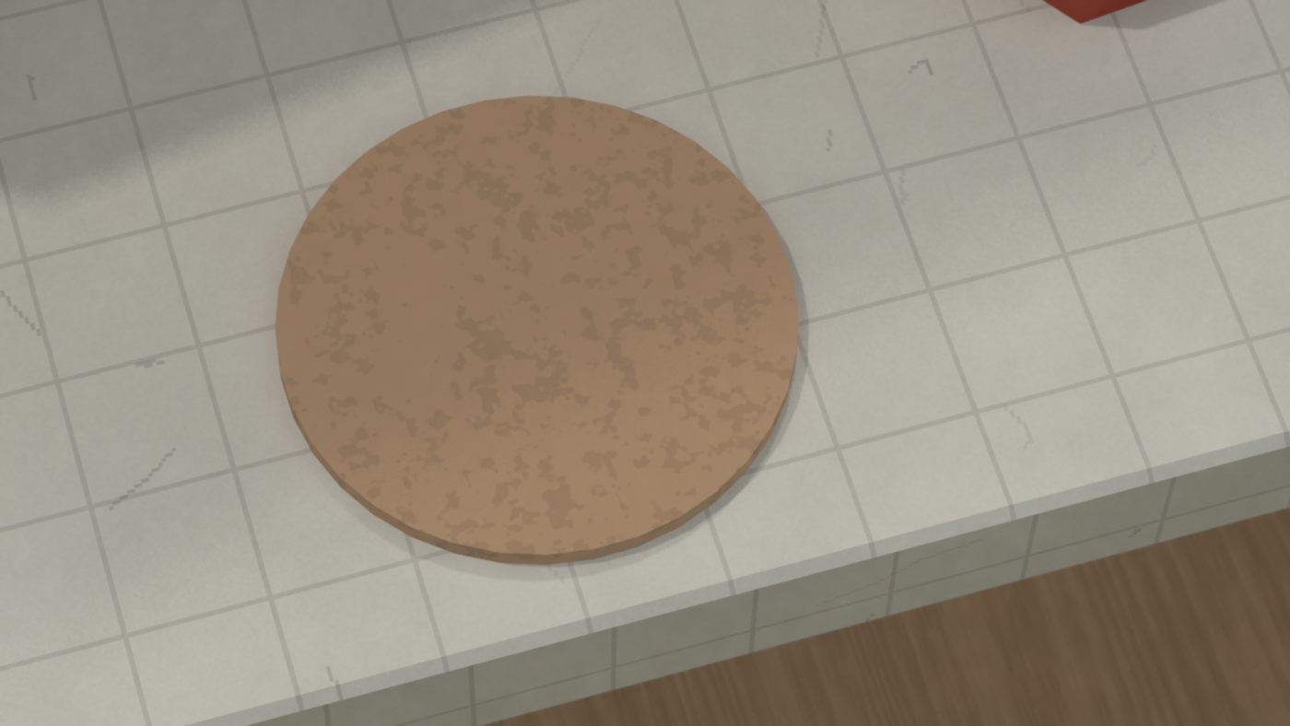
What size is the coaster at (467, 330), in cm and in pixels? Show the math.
Real size: about 9.0 cm
Endpoints: (275, 330), (797, 330)
Size in pixels = 797 - 275 = 522 px
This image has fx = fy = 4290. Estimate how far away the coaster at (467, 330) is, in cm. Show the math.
Distance from the camera = focal length * real size / size in pixels = 4290 * 9.0 / 522 = 74.0 cm
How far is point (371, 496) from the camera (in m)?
0.721
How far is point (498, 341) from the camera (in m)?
0.735
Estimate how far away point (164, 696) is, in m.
0.708
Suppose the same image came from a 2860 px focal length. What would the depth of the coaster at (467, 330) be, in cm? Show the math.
Distance from the camera = focal length * real size / size in pixels = 2860 * 9.0 / 522 = 49.3 cm
